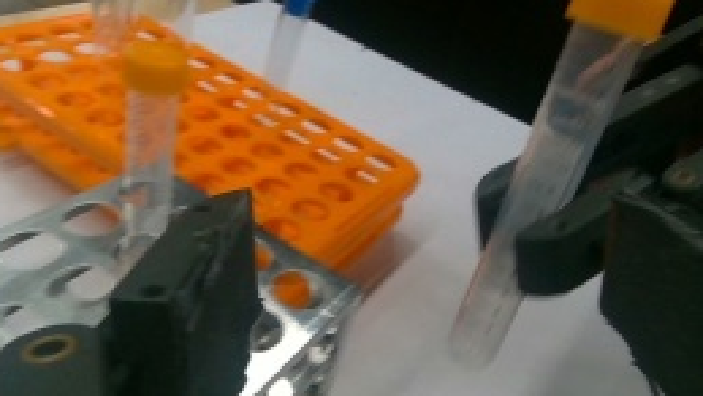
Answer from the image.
Figure out whether pixel (568, 158) or pixel (204, 234) is nearer the camera. pixel (204, 234)
Of the two, pixel (457, 12) and pixel (210, 359), which one is farther back? pixel (457, 12)
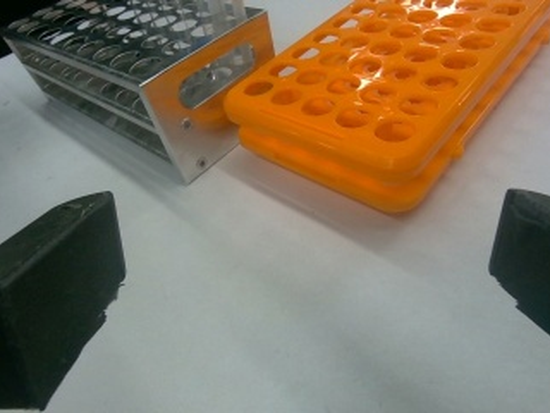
Figure out whether pixel (461, 308) or pixel (195, 66) is nearer the camera. pixel (461, 308)
Of the two, pixel (378, 281) and pixel (176, 131), which one is farther back? pixel (176, 131)
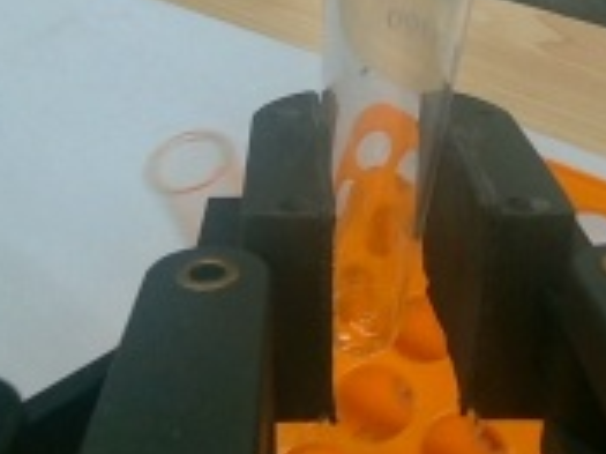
Figure out whether pixel (77, 223) or pixel (50, 71) is nearer the camera. pixel (77, 223)
Of the two, pixel (136, 112) and pixel (285, 313), which one is farther back? pixel (136, 112)
